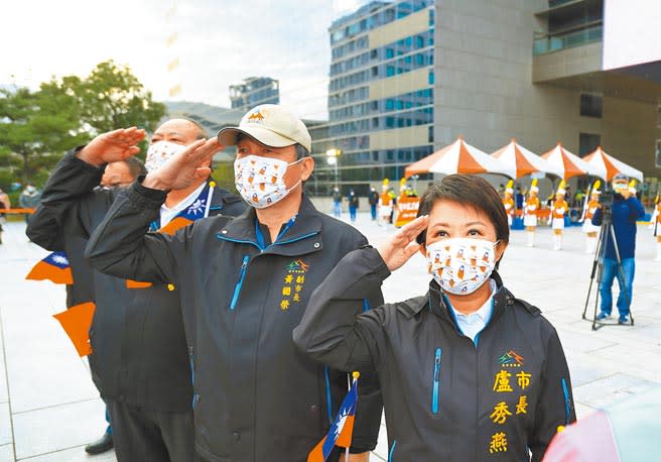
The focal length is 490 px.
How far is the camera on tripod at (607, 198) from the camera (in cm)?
655.5
